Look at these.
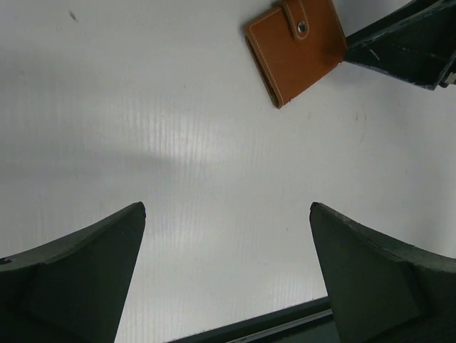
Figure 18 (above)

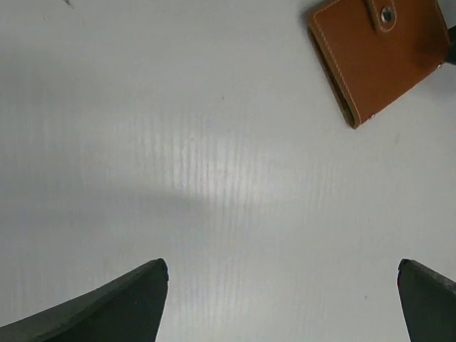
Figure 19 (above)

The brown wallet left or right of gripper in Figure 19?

Right.

